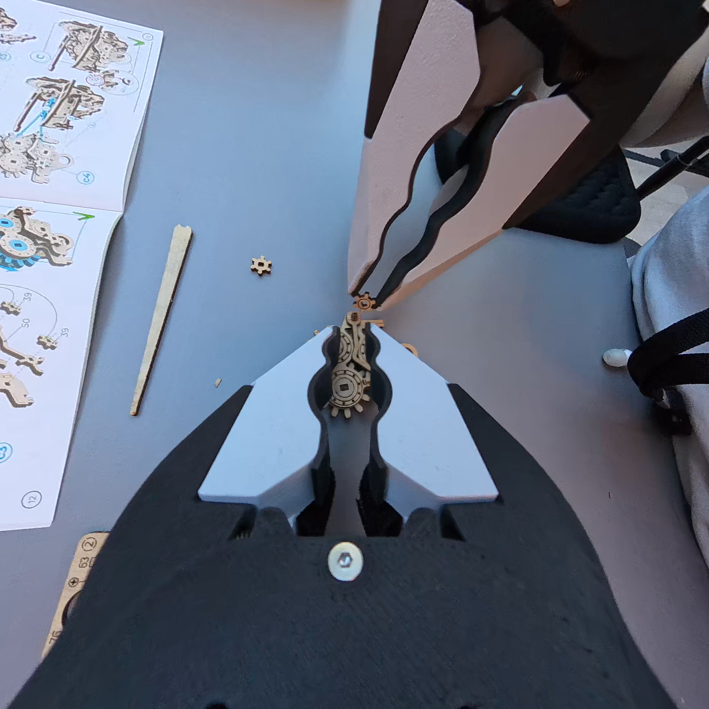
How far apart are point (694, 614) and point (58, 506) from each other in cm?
32.9

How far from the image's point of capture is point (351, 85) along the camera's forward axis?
0.778ft

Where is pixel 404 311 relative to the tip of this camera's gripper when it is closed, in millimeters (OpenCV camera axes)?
(32, -13, 34)

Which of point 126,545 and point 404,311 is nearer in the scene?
point 126,545

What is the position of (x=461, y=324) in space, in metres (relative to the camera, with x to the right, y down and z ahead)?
(0.070, -0.020, 0.194)

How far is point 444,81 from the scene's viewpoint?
0.320 feet

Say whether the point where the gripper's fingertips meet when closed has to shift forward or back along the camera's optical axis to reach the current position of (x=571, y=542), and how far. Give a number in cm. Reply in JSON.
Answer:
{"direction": "back", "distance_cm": 9.7}

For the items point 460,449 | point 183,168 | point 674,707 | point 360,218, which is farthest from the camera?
point 183,168

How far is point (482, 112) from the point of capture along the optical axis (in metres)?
0.127

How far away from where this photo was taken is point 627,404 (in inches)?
8.06

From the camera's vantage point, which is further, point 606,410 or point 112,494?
point 606,410

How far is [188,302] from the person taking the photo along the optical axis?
0.157 meters

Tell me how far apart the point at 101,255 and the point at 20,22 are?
0.585ft

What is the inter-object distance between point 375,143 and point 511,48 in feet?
0.192

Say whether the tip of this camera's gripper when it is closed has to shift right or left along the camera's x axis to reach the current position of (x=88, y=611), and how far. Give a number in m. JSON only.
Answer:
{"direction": "left", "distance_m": 0.042}

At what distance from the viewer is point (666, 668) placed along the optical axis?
157 mm

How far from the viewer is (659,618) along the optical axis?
164 mm

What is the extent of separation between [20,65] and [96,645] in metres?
0.295

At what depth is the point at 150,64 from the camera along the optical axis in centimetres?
19.7

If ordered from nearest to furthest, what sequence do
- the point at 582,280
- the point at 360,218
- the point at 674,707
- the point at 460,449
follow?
1. the point at 674,707
2. the point at 460,449
3. the point at 360,218
4. the point at 582,280

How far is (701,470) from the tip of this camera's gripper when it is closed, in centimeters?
22.7

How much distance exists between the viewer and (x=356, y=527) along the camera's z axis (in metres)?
0.144

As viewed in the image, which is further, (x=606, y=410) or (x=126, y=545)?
(x=606, y=410)

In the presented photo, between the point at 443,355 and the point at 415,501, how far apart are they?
12.9 cm

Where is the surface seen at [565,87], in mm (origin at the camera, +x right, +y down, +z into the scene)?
(72, -91, 102)

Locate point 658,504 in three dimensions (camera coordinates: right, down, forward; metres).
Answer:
(0.190, 0.094, 0.186)
